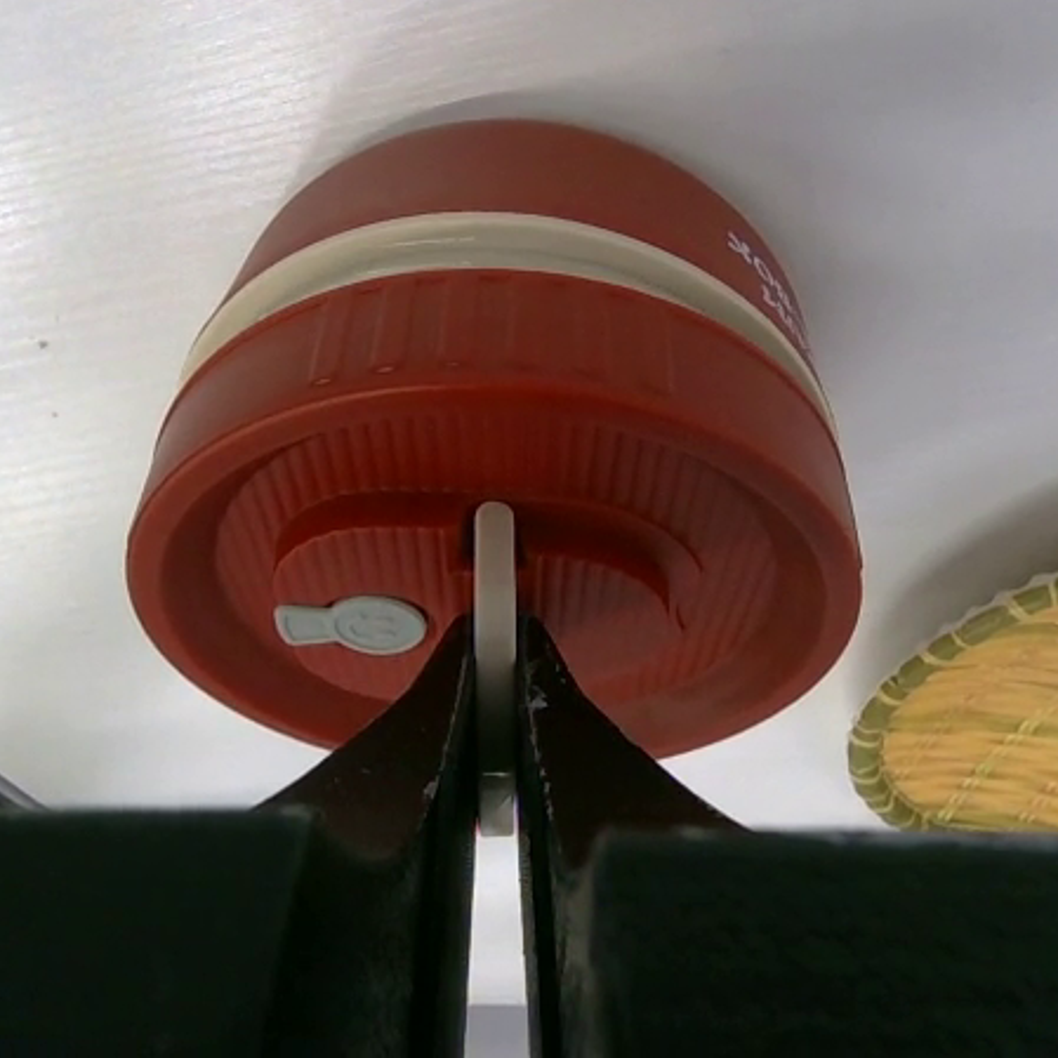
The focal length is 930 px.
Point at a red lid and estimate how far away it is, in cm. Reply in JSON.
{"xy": [389, 387], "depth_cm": 10.7}
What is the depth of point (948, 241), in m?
0.164
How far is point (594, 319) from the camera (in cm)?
11.2
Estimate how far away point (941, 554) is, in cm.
22.6
